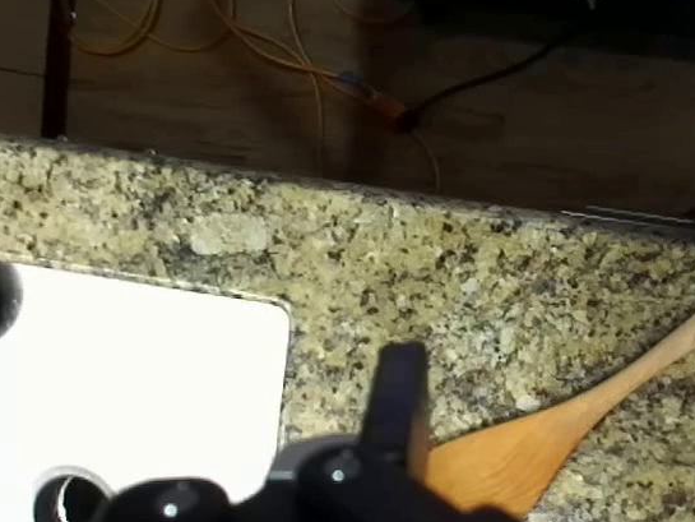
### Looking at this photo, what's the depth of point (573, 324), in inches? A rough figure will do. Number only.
25

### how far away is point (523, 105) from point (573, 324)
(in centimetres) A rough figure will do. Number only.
93

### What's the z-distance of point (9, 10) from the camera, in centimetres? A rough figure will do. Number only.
165

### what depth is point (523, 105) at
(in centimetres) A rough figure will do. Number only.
150

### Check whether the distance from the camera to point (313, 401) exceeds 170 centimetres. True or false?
false

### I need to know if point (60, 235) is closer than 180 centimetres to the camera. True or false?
true

